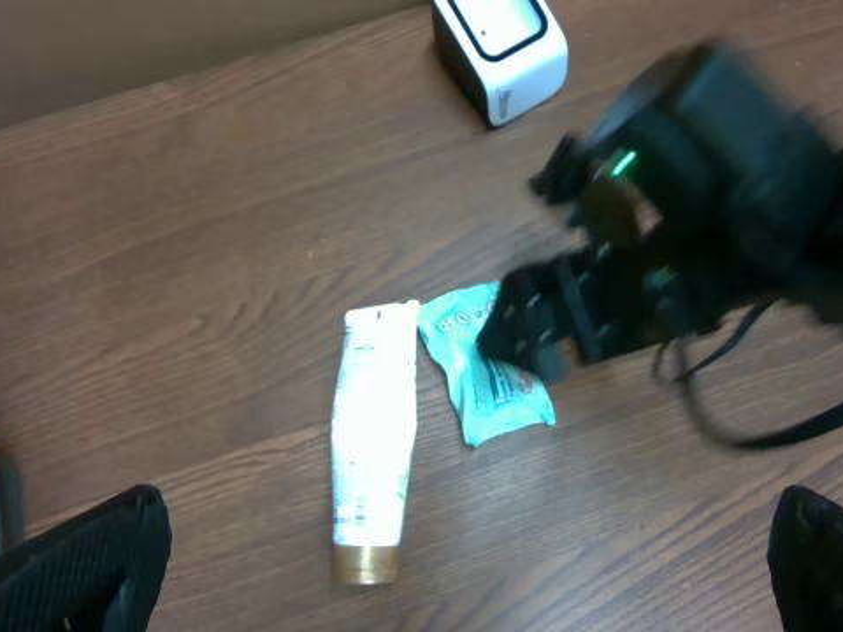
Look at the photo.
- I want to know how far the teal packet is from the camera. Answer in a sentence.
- In this image, the depth of the teal packet is roughly 455 millimetres.
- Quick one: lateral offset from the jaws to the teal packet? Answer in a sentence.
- Seen from the wrist camera, the teal packet is offset from the fingertips by 31 millimetres right.
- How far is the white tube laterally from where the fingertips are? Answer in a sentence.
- Relative to the jaws, the side-to-side position of the white tube is 67 millimetres left.
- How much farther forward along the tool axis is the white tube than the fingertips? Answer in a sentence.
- The remaining forward travel before the fingers are even with the white tube is 303 millimetres.
